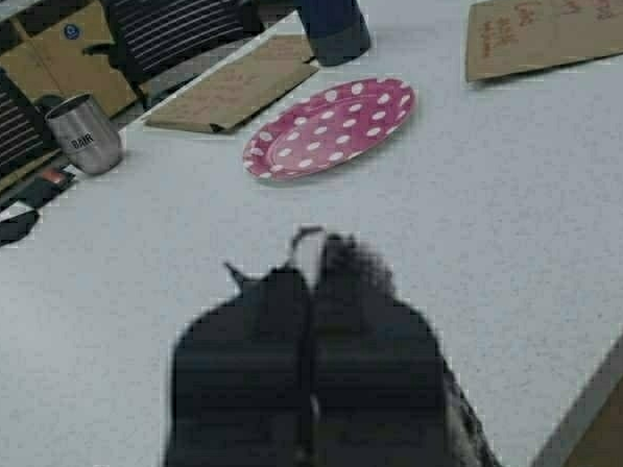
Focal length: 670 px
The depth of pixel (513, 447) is 0.37 m.
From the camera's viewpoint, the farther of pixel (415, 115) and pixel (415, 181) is pixel (415, 115).
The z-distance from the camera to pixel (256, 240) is 0.65 m.
